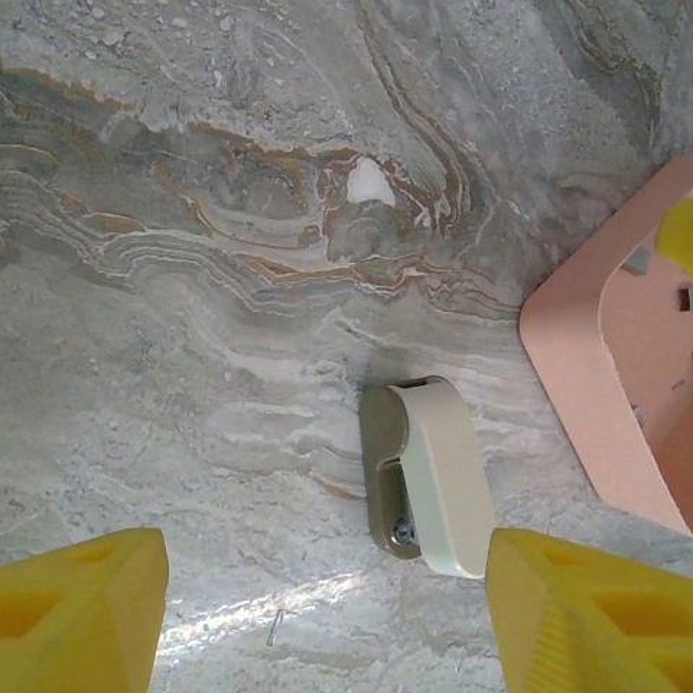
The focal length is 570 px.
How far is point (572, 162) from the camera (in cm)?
26.9
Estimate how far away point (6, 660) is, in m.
0.055
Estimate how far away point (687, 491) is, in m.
0.263
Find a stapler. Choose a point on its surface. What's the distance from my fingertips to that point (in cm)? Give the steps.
Where the fingertips would meet: pixel (326, 560), depth ≈ 9.3 cm
Stapler: pixel (428, 478), depth ≈ 17.9 cm
Ahead = object depth - fingertip depth = 17.9 - 9.3 = 8.6 cm
Right of the fingertips ≈ 3.3 cm
Down from the fingertips ≈ 0.7 cm
Distance = sqrt(ahead^2 + right^2 + down^2) = sqrt(8.6^2 + 3.3^2 + 0.7^2) = 9.2 cm
